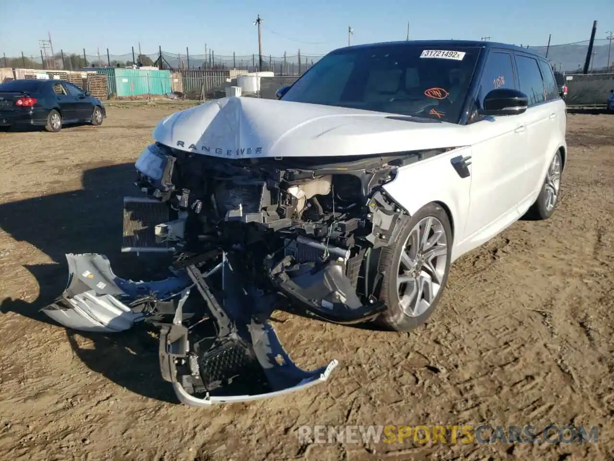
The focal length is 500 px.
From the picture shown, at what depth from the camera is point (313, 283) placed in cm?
288

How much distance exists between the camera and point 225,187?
3395 mm

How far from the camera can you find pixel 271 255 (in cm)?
306

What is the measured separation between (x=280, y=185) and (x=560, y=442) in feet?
6.60

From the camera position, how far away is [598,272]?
4.39m

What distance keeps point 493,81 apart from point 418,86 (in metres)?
0.68

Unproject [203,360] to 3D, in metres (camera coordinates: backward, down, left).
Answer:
(-2.73, 0.71, 0.57)

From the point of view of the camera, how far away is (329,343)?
3.29 m

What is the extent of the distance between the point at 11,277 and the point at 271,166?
263cm

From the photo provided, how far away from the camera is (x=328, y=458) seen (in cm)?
234

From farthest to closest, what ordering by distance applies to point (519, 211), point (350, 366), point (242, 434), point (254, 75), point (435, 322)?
point (254, 75) → point (519, 211) → point (435, 322) → point (350, 366) → point (242, 434)

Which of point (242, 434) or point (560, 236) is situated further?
point (560, 236)

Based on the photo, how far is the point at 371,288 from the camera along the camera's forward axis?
3031mm

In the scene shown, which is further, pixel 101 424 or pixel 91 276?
pixel 91 276

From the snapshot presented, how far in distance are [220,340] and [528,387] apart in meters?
1.79

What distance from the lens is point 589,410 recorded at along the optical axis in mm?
2648

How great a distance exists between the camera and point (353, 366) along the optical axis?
3.03m

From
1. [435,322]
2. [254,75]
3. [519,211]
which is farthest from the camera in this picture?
[254,75]

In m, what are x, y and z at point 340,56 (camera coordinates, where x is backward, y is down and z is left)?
(-4.85, -1.69, -0.32)

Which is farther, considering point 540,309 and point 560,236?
point 560,236

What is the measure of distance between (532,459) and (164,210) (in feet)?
9.01

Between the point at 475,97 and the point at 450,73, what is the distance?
316 mm

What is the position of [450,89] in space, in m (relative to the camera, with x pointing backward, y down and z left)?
(-3.99, -1.13, -1.15)
